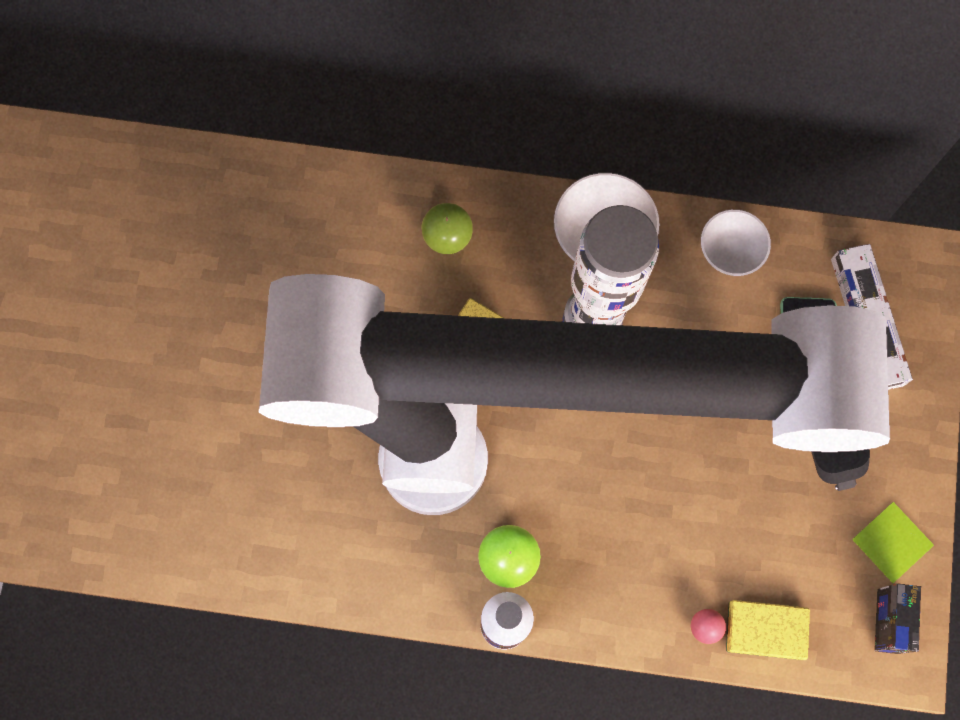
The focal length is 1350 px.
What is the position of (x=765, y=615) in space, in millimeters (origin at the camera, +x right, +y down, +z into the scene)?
(354, 316, 1674)

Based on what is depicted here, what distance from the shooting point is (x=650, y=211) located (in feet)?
5.888

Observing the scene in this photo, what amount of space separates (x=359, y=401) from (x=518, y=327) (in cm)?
15.8

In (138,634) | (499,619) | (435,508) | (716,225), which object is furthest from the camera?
(138,634)

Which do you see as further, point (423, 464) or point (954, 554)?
point (954, 554)

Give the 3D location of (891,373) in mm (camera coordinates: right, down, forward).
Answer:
(529, 17, 1740)

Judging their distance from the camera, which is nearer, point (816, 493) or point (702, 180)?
point (816, 493)

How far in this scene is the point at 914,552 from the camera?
1.717 m

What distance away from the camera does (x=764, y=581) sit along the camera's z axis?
1709 mm

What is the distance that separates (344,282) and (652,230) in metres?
0.387

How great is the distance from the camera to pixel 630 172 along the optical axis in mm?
2244

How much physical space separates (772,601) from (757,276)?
42.9 centimetres

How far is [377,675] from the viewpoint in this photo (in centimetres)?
256.0

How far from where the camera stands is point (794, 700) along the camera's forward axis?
2556 millimetres

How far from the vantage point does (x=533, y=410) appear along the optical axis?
1761mm

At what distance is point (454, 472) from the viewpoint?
5.024ft

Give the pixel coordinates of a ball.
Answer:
(708,626)

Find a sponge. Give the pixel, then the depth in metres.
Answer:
[768, 630], 1.670 metres

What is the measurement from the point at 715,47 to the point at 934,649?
0.826 m
